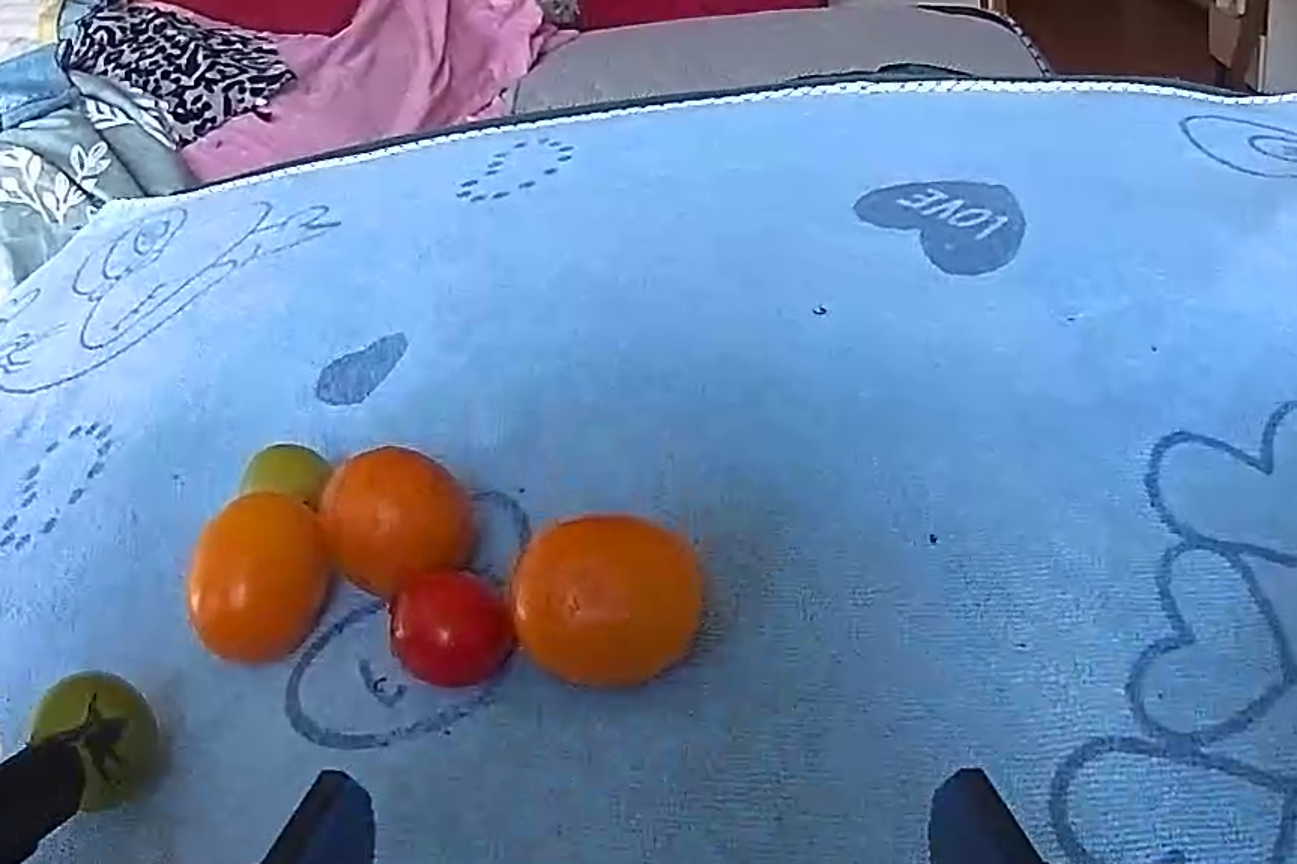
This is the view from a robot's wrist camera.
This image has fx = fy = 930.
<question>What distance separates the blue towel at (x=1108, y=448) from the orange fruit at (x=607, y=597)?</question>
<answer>Roughly 5.3 in in a straight line.</answer>
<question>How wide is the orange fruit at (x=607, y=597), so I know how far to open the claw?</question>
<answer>About 1.6 in, judging by the image.</answer>
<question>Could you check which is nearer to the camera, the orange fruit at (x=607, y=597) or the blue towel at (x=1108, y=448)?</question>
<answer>The nearer one is the orange fruit.</answer>
